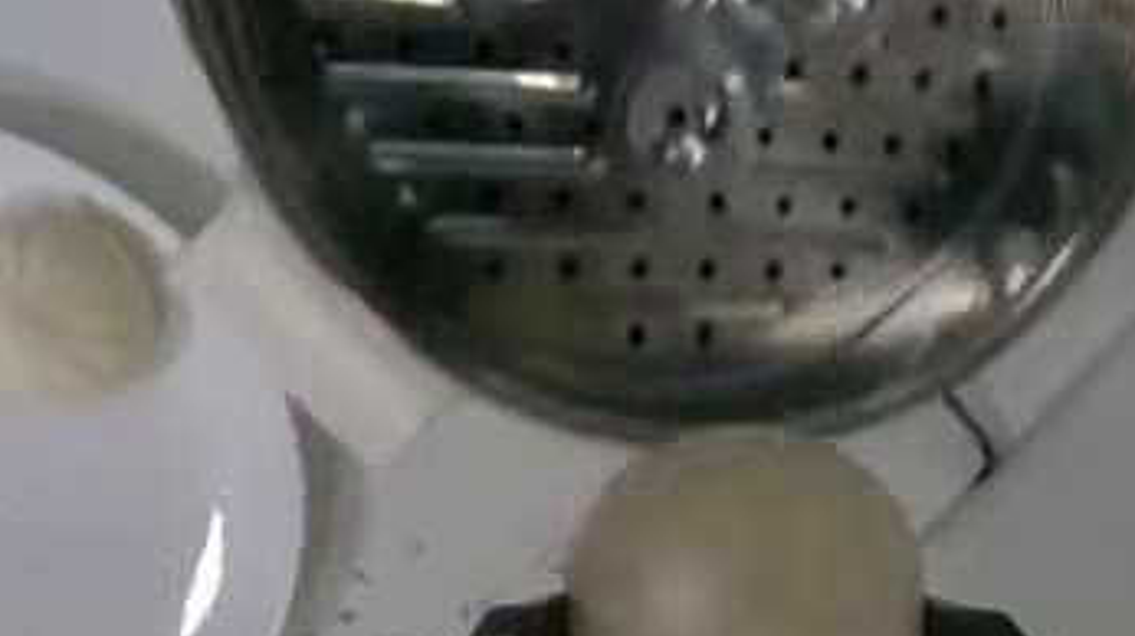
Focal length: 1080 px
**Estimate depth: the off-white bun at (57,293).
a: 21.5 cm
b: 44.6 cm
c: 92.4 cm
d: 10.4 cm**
b

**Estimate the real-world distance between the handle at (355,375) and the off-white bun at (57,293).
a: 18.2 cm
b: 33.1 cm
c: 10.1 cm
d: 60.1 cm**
a

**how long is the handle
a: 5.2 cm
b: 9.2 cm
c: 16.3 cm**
b

